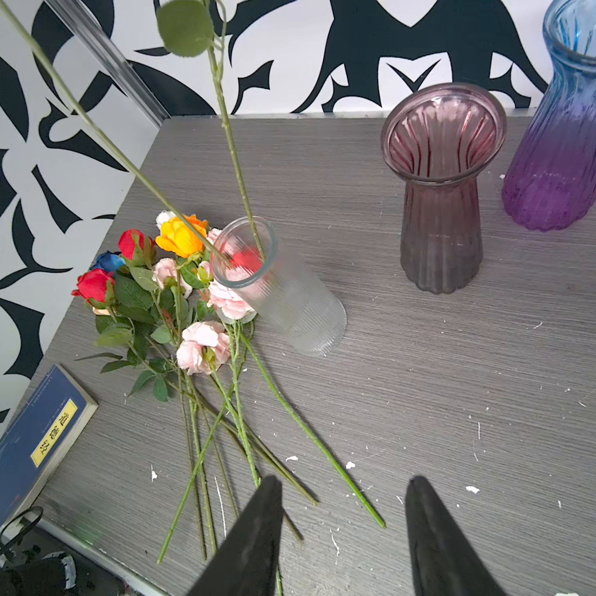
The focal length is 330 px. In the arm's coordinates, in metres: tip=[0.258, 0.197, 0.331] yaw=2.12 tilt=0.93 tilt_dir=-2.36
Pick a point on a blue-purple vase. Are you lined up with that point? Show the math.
Blue-purple vase: pixel (571, 129)
Going straight down, the gripper lands at: (428, 470)
Gap right in the image ≈ 0.175 m
Gap up in the image ≈ 0.276 m
Image right, in the arm's axes = (cos(yaw), sin(yaw)) = (cos(2.12), sin(2.12)) = (-0.522, 0.853)
Image up, in the arm's axes = (-sin(yaw), cos(yaw)) = (-0.853, -0.522)
Move = gap right · image right + gap up · image up = 0.175 · (-0.522, 0.853) + 0.276 · (-0.853, -0.522) = (-0.327, 0.005) m
Target = tip + move = (0.258, 0.197) + (-0.327, 0.005) = (-0.069, 0.202) m
Distance to move = √((-0.327)² + 0.005²) = 0.327 m
Lined up (within 0.02 m)? 0.327 ≥ 0.02, so no
